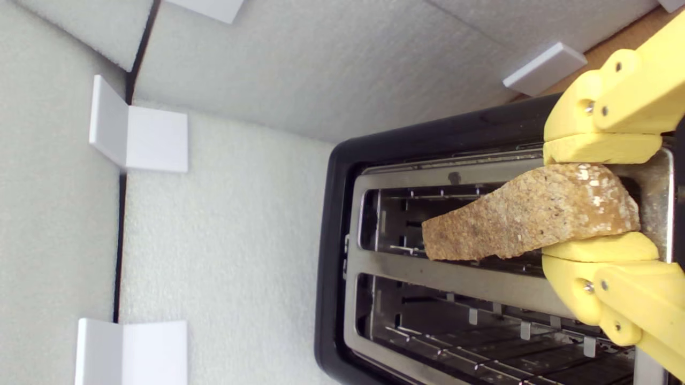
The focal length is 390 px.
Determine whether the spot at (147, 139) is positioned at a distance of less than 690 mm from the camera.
yes
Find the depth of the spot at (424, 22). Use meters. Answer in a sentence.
The estimated depth of the spot at (424, 22) from the camera is 0.315 m.
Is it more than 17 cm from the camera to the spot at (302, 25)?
yes
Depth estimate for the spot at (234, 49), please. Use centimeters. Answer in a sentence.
In this image, the depth of the spot at (234, 49) is roughly 33.1 cm.
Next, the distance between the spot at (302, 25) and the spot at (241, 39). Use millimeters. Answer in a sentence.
The distance separating the spot at (302, 25) and the spot at (241, 39) is roughly 51 mm.
